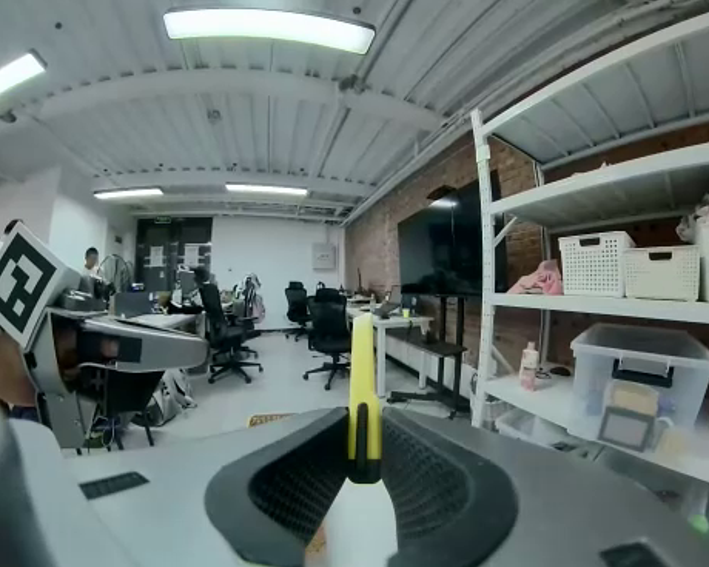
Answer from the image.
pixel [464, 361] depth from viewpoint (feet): 6
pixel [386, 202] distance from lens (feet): 12
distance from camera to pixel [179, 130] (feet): 8
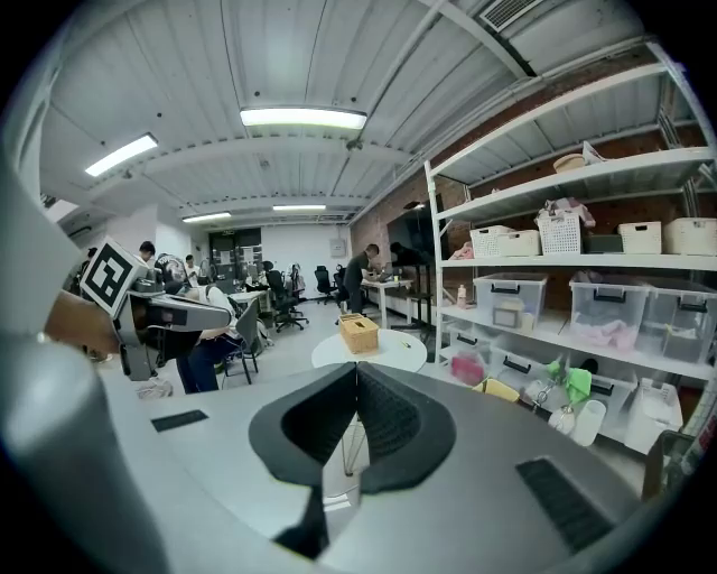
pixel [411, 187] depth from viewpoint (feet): 9
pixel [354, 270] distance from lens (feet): 9
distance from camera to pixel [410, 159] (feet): 8
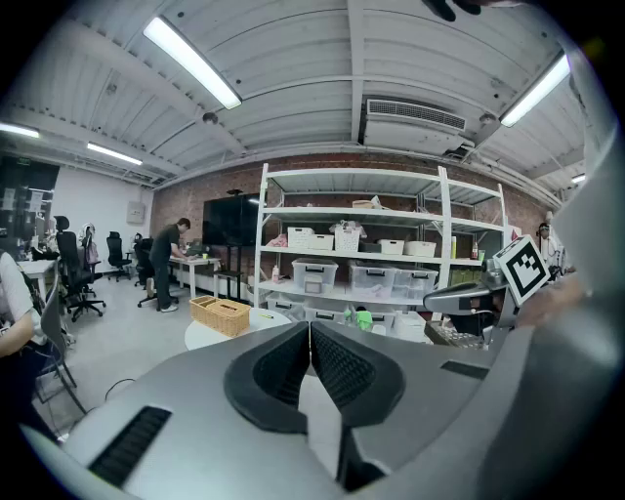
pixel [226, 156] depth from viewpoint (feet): 8
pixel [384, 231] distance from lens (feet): 6
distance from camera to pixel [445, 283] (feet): 4
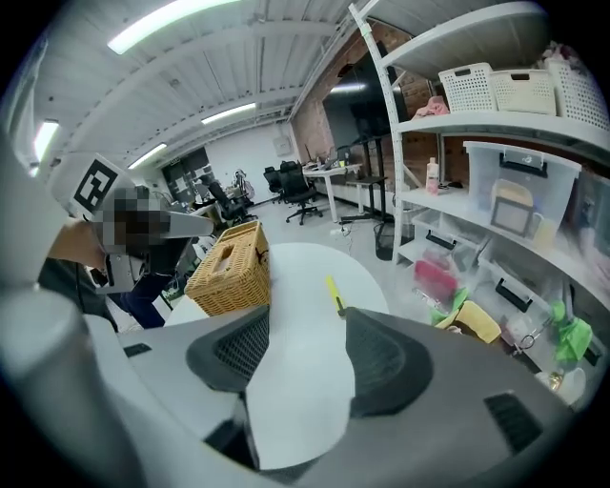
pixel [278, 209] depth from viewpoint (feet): 13
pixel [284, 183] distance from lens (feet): 8
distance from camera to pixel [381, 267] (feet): 4
